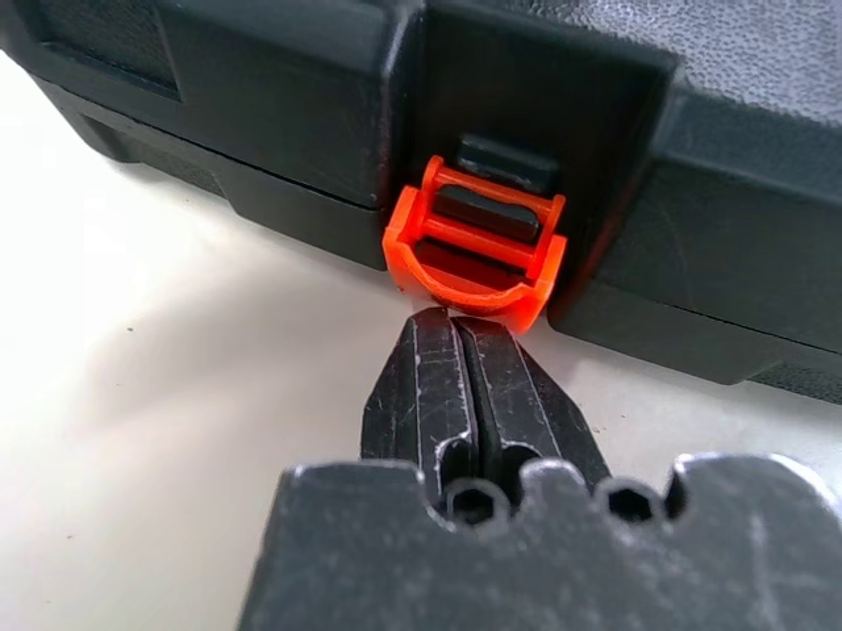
Of the two, the orange latch at 475,270 and the black tool case at 686,118, the farther is the orange latch.
For the orange latch at 475,270, the width is 29 mm.
The Euclidean distance from the black tool case at 686,118 to the orange latch at 475,270 measures 39 mm.
